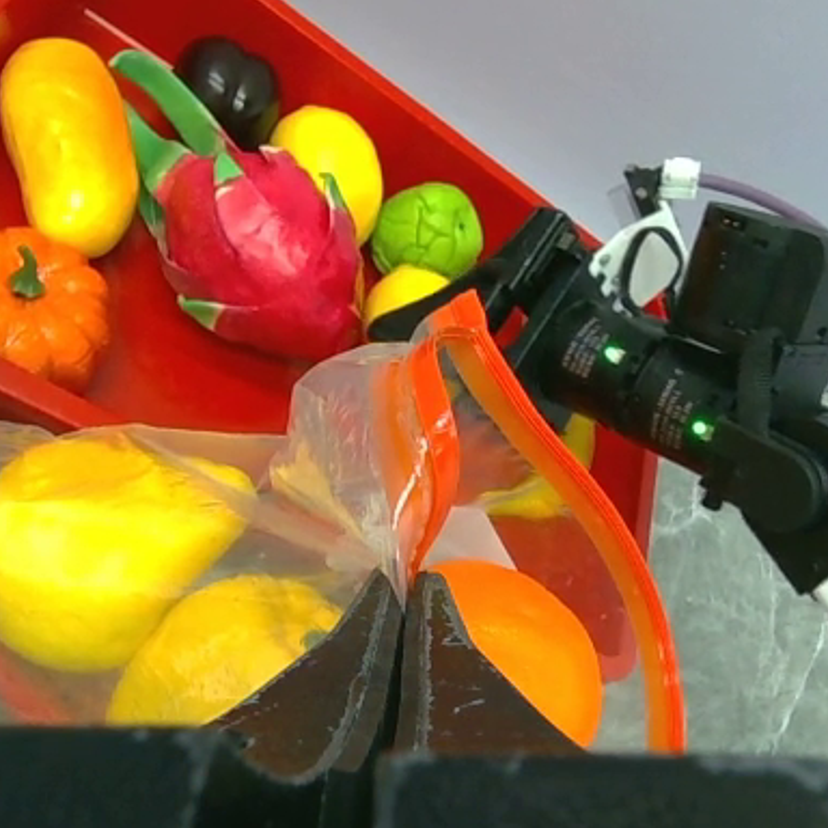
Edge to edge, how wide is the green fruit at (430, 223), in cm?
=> 6.4cm
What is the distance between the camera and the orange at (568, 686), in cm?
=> 22.2cm
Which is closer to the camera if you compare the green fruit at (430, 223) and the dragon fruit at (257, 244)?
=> the dragon fruit
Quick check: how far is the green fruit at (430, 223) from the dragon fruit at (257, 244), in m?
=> 0.137m
